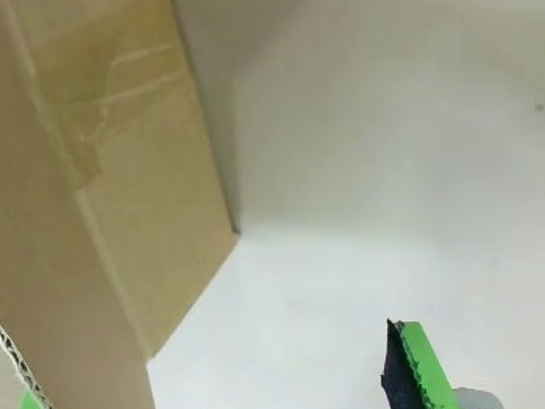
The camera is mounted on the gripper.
the spot at pixel (531,245) camera distance (centimeters)	26.0
depth of the spot at pixel (69,63) (centimeters)	18.2
viewer distance to the spot at pixel (350,325) (centimeters)	34.3
